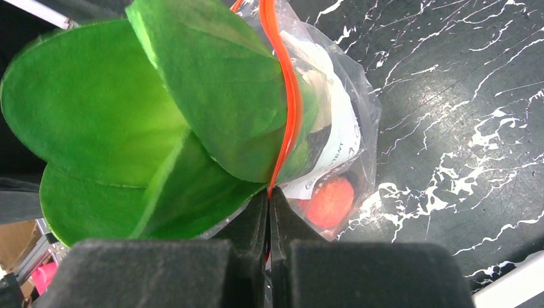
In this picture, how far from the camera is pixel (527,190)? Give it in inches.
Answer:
It's roughly 11.0 in from the lens.
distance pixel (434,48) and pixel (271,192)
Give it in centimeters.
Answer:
Best guess: 27.6 cm.
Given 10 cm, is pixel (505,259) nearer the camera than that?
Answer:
No.
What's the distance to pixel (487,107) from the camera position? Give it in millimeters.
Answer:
Pixel (487,107) sits about 285 mm away.
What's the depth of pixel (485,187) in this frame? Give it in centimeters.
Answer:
Estimated at 29.4 cm.
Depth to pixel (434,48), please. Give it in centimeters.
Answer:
Pixel (434,48) sits about 30.0 cm away.
